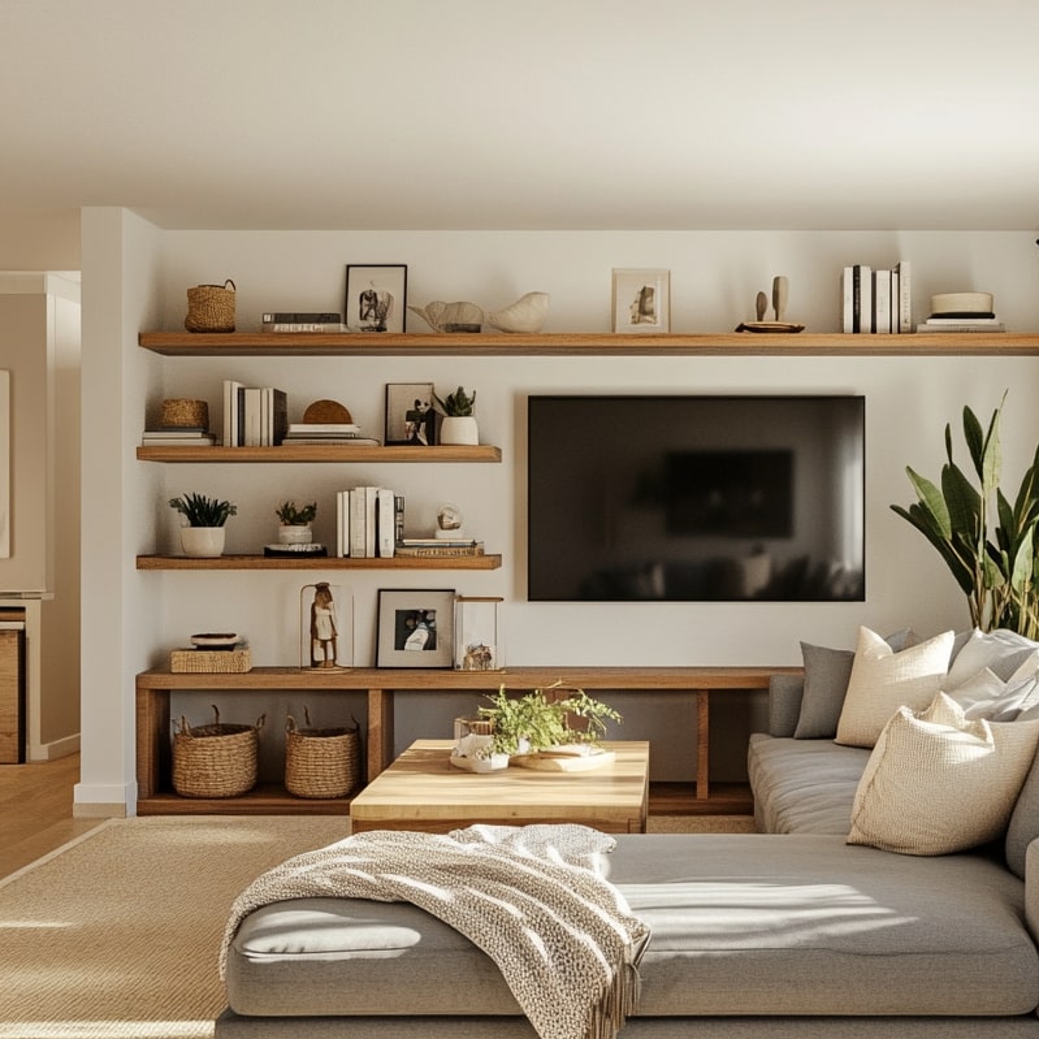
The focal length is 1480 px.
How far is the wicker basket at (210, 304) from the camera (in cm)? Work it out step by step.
Opposite edges: (210, 284), (210, 334)
Physical size ≈ 21.8 cm
Apparent size = 334 − 284 = 50 px
Distance = focal length × physical size / apparent size = 1480 × 21.8 / 50 = 645.3 cm
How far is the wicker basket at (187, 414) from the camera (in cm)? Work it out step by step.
Opposite edges: (160, 414), (208, 414)
Physical size ≈ 21.0 cm
Apparent size = 208 − 160 = 48 px
Distance = focal length × physical size / apparent size = 1480 × 21.0 / 48 = 647.5 cm
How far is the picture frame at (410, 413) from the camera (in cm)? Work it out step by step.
Opposite edges: (410, 383), (410, 445)
Physical size ≈ 28.0 cm
Apparent size = 445 − 383 = 62 px
Distance = focal length × physical size / apparent size = 1480 × 28.0 / 62 = 668.4 cm
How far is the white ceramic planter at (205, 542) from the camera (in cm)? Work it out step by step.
Opposite edges: (179, 542), (225, 542)
Physical size ≈ 19.9 cm
Apparent size = 225 − 179 = 46 px
Distance = focal length × physical size / apparent size = 1480 × 19.9 / 46 = 640.3 cm
